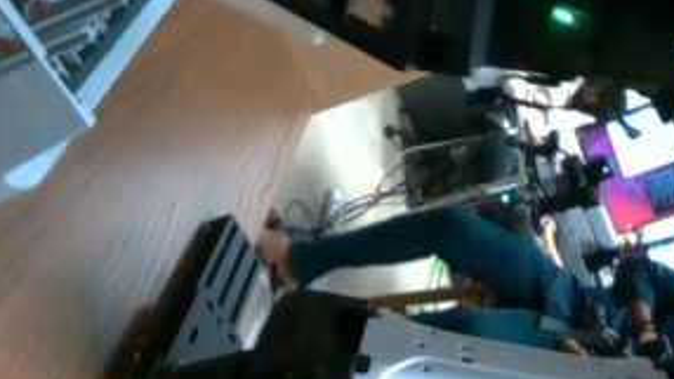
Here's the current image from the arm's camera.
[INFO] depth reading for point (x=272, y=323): 50.4 centimeters
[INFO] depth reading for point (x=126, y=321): 55.7 centimeters
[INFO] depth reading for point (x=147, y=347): 56.8 centimeters
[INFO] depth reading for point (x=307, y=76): 102.0 centimeters
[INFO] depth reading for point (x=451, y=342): 47.3 centimeters
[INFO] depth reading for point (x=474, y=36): 31.8 centimeters
